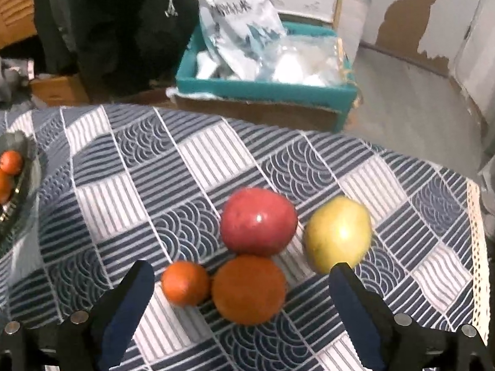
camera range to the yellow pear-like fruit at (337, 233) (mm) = 224
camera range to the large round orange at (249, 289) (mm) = 204
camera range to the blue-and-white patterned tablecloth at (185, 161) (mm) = 320
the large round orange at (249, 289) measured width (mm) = 66
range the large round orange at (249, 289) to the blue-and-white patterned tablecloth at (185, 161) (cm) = 18
